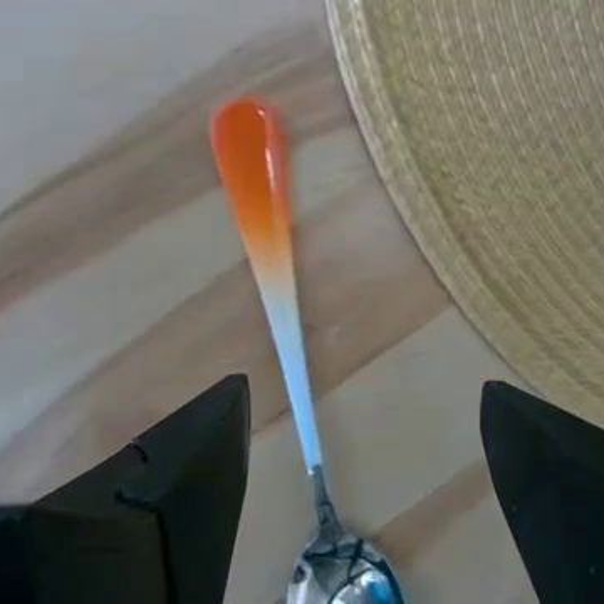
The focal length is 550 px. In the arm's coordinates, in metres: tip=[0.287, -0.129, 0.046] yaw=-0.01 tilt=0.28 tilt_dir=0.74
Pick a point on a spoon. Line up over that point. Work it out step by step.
Spoon: pixel (343, 572)
Going straight down, the gripper lands at: (328, 351)
Error right in the picture ~ 0.005 m
Error up in the picture ~ -0.070 m
Picture right, in the arm's axes = (cos(yaw), sin(yaw)) = (cos(-0.01), sin(-0.01)) = (1.000, -0.010)
Picture up, in the arm's axes = (-sin(yaw), cos(yaw)) = (0.010, 1.000)
Move = error right * picture right + error up * picture up = 0.005 * (1.000, -0.010) + (-0.070) * (0.010, 1.000) = (0.004, -0.070) m
New position = tip + move = (0.287, -0.129) + (0.004, -0.070) = (0.291, -0.199) m
Distance to move = sqrt(0.004**2 + (-0.070)**2) = 0.070 m
Lined up already (within 0.02 m)? 0.070 >= 0.02, so no
